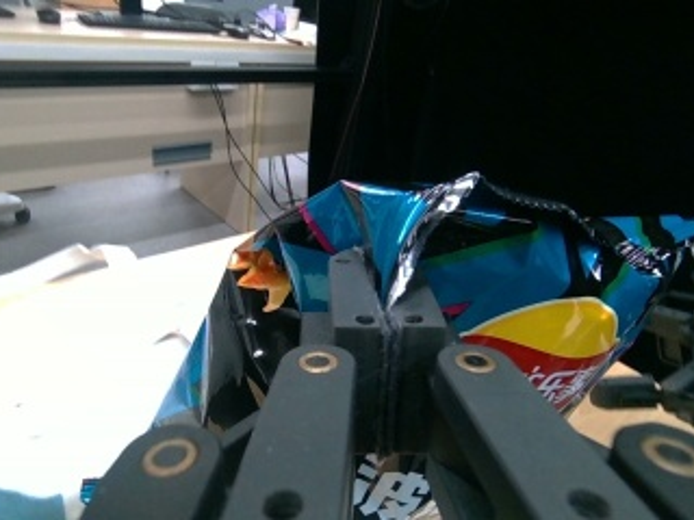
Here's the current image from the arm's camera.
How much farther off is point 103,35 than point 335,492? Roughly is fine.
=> 1144 mm
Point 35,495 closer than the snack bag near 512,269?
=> no
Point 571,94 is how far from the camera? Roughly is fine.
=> 1202 mm
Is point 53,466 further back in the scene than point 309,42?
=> no
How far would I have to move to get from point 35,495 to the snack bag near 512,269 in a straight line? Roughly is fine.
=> 227 mm
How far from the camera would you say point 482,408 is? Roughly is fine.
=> 62 mm
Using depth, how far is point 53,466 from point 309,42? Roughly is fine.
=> 1623 mm
